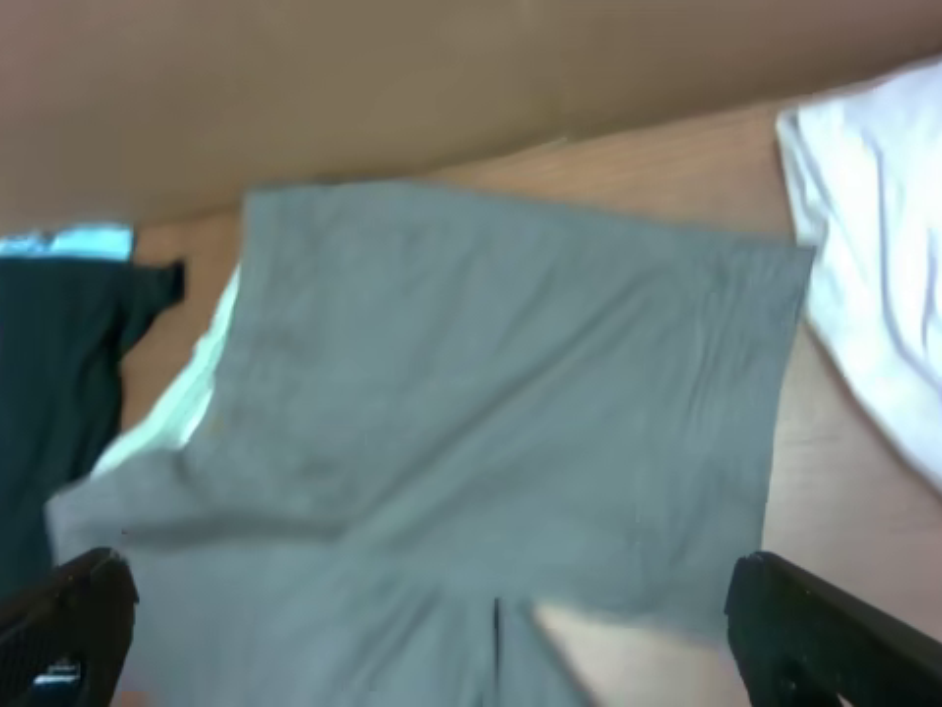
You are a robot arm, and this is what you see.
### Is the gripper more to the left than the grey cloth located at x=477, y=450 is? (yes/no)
Yes.

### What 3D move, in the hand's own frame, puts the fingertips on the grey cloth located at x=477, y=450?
Right by 1.4 inches; down by 8.2 inches; forward by 13.9 inches.

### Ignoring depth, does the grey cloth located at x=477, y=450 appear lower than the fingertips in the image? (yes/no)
No.

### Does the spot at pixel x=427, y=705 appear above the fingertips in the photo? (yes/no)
No.

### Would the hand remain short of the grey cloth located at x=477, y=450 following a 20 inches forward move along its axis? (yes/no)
No.

